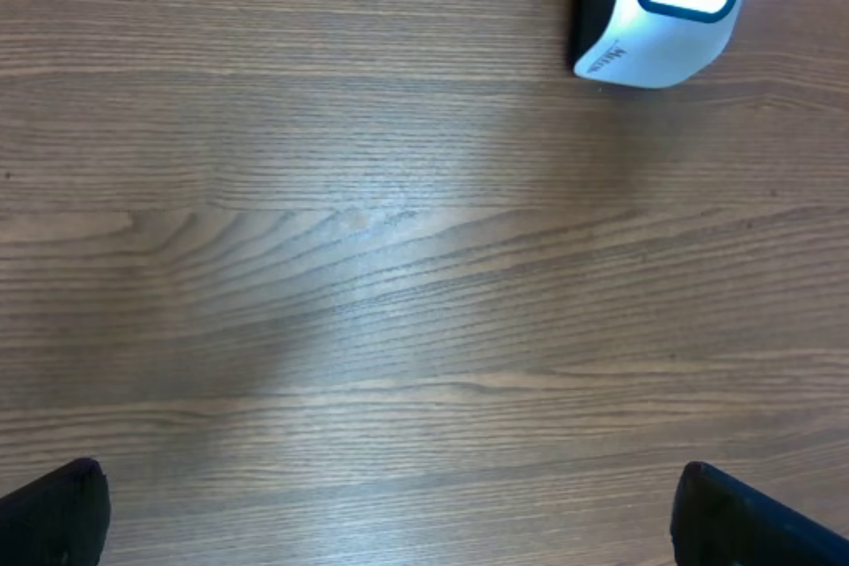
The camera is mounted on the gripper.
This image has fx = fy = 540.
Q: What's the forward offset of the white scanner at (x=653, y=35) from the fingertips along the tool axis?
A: Around 31.4 cm forward.
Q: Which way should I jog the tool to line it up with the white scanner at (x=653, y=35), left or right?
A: It's right for the white scanner at (x=653, y=35).
